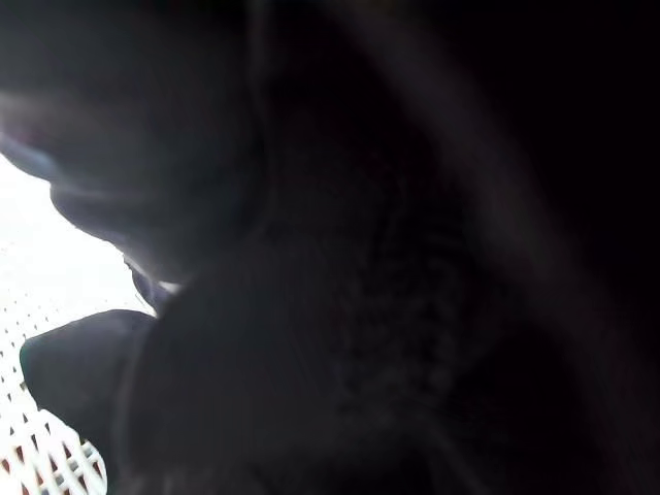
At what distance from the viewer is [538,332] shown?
2.43 inches

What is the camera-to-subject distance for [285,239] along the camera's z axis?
0.218ft

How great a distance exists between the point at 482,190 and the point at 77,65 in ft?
0.226

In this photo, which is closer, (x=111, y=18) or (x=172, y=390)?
(x=111, y=18)

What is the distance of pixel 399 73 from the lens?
0.200ft

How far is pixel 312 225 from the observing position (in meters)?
0.066

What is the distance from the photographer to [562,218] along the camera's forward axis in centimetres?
6.3

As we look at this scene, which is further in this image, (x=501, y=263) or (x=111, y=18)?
(x=501, y=263)

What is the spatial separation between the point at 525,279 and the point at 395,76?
0.150ft

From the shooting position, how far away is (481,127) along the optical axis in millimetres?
66

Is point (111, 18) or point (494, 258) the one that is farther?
point (494, 258)

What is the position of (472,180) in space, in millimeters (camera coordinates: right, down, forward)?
(31, -16, 63)

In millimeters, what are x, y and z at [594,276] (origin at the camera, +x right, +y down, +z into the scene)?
(53, 3, 62)

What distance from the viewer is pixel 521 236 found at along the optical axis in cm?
6.2

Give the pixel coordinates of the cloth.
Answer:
(340, 308)

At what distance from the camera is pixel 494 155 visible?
6.5 centimetres

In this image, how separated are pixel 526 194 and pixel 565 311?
2.3 centimetres

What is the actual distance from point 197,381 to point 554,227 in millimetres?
74
